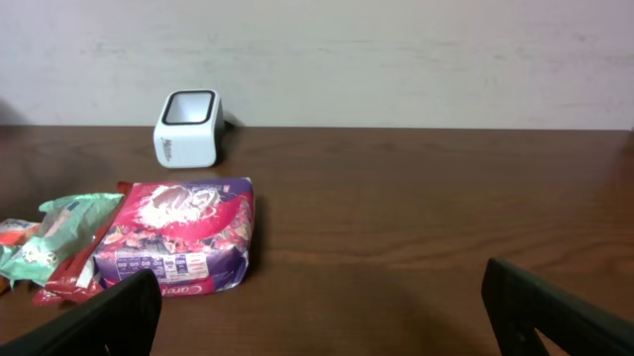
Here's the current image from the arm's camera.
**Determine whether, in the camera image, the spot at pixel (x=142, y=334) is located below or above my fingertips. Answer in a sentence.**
The spot at pixel (x=142, y=334) appears below the fingertips in the camera image.

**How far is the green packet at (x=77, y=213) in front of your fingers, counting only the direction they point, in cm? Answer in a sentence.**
Depth-wise, along the approach, the green packet at (x=77, y=213) lies in front of the fingers by 21.0cm.

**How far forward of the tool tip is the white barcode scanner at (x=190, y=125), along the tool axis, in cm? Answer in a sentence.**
The forward offset of the white barcode scanner at (x=190, y=125) from the gripper's fingertips along the gripper's pointing direction is 38.0cm.

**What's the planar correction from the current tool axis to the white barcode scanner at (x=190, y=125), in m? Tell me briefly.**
Go 0.181m to the left and 0.054m down.

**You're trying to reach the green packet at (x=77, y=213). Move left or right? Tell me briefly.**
The green packet at (x=77, y=213) lies to the gripper's left.

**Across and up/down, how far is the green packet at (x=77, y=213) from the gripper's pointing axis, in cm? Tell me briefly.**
It's 24.6cm to the left and 10.0cm down.

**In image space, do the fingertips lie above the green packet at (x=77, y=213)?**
No.

